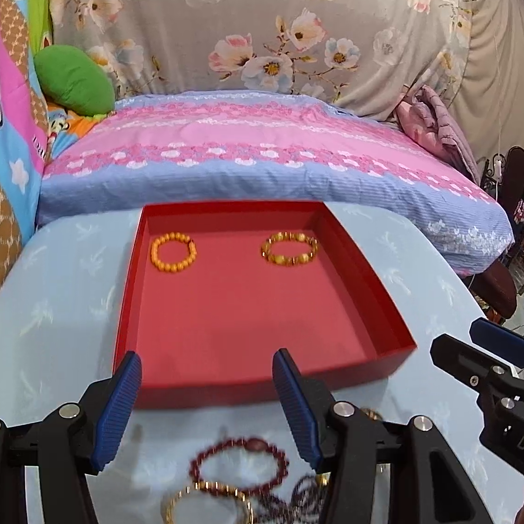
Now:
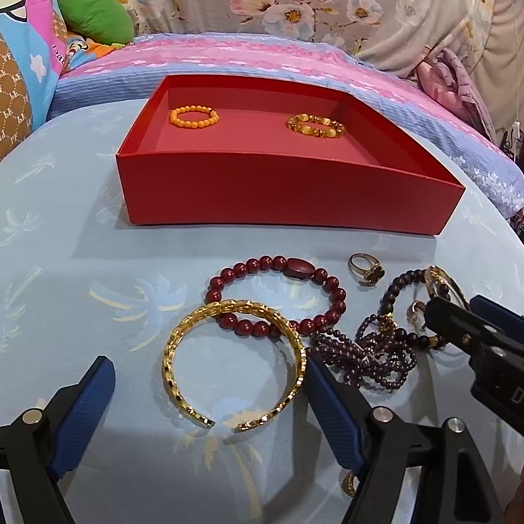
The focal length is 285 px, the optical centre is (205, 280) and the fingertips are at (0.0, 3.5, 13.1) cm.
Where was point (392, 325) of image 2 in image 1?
[321, 484]
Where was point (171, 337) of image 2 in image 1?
[168, 503]
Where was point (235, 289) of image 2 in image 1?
[209, 463]
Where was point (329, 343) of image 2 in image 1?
[269, 508]
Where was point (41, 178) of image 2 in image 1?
[43, 331]
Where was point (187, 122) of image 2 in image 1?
[167, 265]
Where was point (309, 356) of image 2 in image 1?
[256, 515]
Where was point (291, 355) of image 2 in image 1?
[246, 511]
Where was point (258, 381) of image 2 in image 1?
out of view
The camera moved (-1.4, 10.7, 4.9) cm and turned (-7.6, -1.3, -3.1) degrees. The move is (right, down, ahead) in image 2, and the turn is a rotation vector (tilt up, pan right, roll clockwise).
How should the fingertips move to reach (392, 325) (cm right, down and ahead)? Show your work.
Same point in image 1: (321, 484)
Lens distortion: too large to triangulate
Estimated depth ≈ 12.2 cm
Right of the camera ≈ 9.6 cm
Down from the camera ≈ 2.3 cm
Offset = (right, down, depth) - fingertips = (9.6, 2.3, 12.2) - (0.0, 3.5, 13.1) = (9.6, -1.2, -0.9) cm
Between the fingers? no
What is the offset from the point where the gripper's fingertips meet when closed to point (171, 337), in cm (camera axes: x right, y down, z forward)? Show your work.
Same point in image 1: (168, 503)
Lens distortion: too large to triangulate
Estimated depth ≈ 12.0 cm
Right of the camera = (x - centre x) * depth / focal length = (171 - 205) * 12.0 / 285 = -1.4 cm
Down from the camera = (y - centre y) * depth / focal length = (337 - 280) * 12.0 / 285 = 2.4 cm
Offset = (right, down, depth) - fingertips = (-1.4, 2.4, 12.0) - (0.0, 3.5, 13.1) = (-1.4, -1.1, -1.1) cm
Between the fingers? maybe
